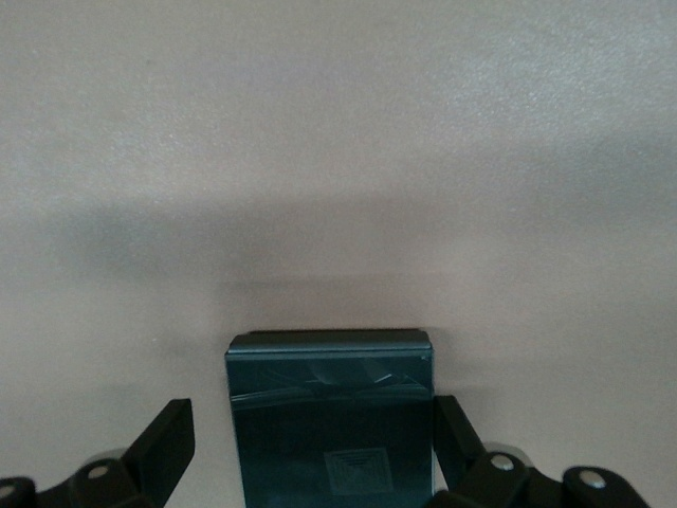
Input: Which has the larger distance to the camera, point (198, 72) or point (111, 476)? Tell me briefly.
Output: Between point (198, 72) and point (111, 476), the object deeper in the scene is point (198, 72).
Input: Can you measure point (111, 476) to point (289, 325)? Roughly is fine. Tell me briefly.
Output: distance from point (111, 476) to point (289, 325) is roughly 0.07m
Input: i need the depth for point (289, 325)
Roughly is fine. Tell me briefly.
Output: The distance from the camera to point (289, 325) is 0.15m.
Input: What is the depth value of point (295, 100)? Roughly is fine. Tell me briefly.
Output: The depth of point (295, 100) is 0.14m.
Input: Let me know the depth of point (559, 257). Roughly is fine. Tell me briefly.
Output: From the lens, point (559, 257) is about 0.14m away.
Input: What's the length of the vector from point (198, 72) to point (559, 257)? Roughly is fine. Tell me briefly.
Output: The estimated distance from point (559, 257) to point (198, 72) is 0.14m.
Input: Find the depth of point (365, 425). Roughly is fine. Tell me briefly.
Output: The range from the camera to point (365, 425) is 0.14m.
